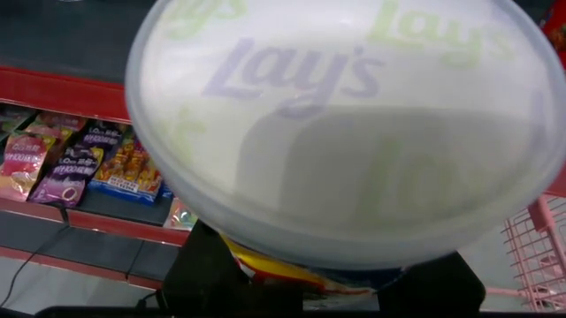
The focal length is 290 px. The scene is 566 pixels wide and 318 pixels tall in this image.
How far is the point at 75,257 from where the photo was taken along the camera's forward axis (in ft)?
3.190

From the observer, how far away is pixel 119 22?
0.355 metres

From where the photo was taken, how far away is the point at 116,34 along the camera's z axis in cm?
33.8

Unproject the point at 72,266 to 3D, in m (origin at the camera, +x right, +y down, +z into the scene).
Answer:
(-0.698, 0.351, 0.969)

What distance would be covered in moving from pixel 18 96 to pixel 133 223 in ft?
1.300

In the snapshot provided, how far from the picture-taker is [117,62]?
1.001 feet

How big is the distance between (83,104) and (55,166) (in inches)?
21.20

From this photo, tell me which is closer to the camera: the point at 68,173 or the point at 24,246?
the point at 68,173

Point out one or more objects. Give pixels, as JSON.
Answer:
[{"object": "white-lidded can", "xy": [344, 124]}]

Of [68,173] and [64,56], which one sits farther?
[68,173]

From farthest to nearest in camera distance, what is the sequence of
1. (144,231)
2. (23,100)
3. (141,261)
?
(141,261) → (144,231) → (23,100)

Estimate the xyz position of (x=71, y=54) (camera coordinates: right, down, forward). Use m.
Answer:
(-0.226, -0.115, 0.311)

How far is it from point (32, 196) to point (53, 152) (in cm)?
11.3

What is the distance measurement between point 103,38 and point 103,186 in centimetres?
43.2

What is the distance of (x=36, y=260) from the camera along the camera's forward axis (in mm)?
976

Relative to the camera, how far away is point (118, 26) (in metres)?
0.347

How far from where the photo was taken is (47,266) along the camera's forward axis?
3.313ft

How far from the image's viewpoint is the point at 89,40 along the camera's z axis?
32.8 cm
